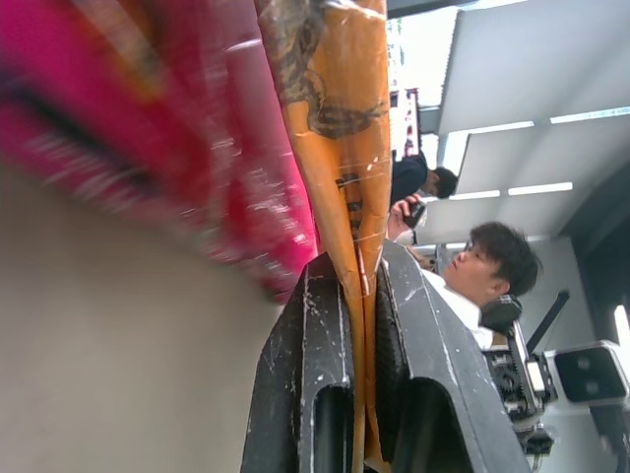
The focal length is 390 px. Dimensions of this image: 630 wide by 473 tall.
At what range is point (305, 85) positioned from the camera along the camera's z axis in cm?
6.0

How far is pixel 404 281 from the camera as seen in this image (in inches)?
2.74

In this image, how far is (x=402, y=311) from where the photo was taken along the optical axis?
6.4 centimetres

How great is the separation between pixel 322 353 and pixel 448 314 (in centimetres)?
2.3

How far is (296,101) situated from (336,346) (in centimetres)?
3.9

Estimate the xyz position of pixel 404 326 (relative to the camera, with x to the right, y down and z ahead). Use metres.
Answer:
(0.014, 0.014, 0.062)

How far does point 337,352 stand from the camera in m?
0.061

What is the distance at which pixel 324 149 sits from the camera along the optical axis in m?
0.063

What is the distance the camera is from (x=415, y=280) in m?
0.070

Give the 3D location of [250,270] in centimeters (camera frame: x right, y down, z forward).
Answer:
(-3.2, 1.6, 19.6)

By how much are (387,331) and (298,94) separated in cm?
4.1

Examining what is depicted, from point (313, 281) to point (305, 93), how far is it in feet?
0.106

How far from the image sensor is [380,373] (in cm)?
6.6

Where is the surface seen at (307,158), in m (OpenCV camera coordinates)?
(-0.001, -0.013, 0.064)

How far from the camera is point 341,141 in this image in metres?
0.062

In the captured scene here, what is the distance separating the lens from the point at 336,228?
0.067 metres

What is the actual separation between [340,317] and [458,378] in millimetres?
20
